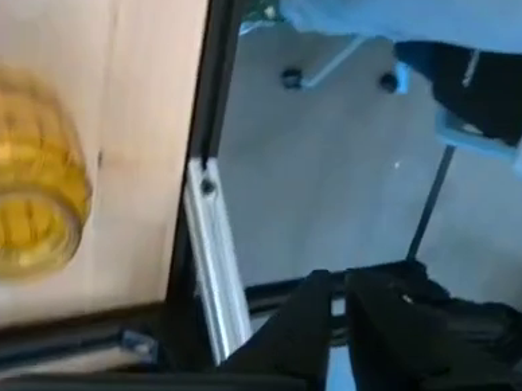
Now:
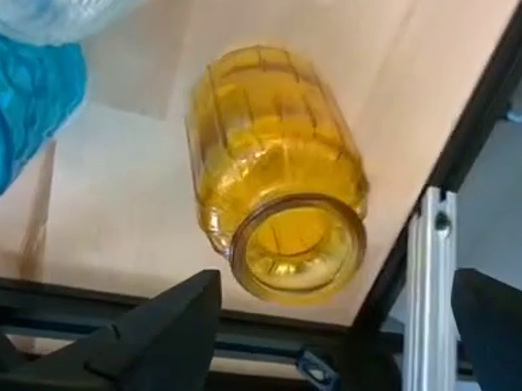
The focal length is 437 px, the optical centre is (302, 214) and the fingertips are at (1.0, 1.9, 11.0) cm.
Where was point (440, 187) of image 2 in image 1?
[200, 157]
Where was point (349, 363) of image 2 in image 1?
[166, 329]
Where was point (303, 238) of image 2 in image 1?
[34, 228]
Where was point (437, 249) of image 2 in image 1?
[209, 210]
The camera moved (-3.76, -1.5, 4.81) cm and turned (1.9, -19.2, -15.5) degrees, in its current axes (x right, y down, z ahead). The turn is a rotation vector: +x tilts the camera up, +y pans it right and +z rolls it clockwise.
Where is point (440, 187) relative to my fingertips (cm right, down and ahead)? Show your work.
In image 1: (200, 157)
Lens distortion: small
Without the rotation = (200, 157) rotated by (-1.9, 19.2, 15.5) degrees = (363, 167)
Parallax in x = 363 - 440 = -77 px
Pixels from centre = 363 - 302 = 61 px
Depth = (focal length * move right - pixels from centre * move ahead) / parallax = (437 * (-3.76) - 61 * 4.81) / (-77) = (-1643.12 - 293.41) / (-77) = -1936.53 / (-77) = 25.1 cm
Right of the camera = (x - centre x) * depth / focal length = (440 - 302) * 25.1 / 437 = 7.9 cm
Down from the camera = (y - centre y) * depth / focal length = (187 - 214) * 25.1 / 437 = -1.6 cm
From the fingertips = (right, down, depth) - fingertips = (7.9, -1.6, 25.1) - (1.0, 1.9, 11.0) = (6.9, -3.5, 14.1) cm
Between the fingers? no
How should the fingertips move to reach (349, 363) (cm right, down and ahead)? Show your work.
In image 1: (166, 329)
Lens distortion: small
Without the rotation = (166, 329) rotated by (-1.9, 19.2, 15.5) degrees = (288, 318)
Parallax in x = 288 - 349 = -61 px
Pixels from centre = 288 - 302 = -14 px
Depth = (focal length * move right - pixels from centre * move ahead) / parallax = (437 * (-3.76) - (-14) * 4.81) / (-61) = (-1643.12 - (-67.34)) / (-61) = -1575.78 / (-61) = 25.8 cm
Right of the camera = (x - centre x) * depth / focal length = (349 - 302) * 25.8 / 437 = 2.8 cm
Down from the camera = (y - centre y) * depth / focal length = (363 - 214) * 25.8 / 437 = 8.8 cm
From the fingertips = (right, down, depth) - fingertips = (2.8, 8.8, 25.8) - (1.0, 1.9, 11.0) = (1.8, 6.9, 14.8) cm
Between the fingers? no
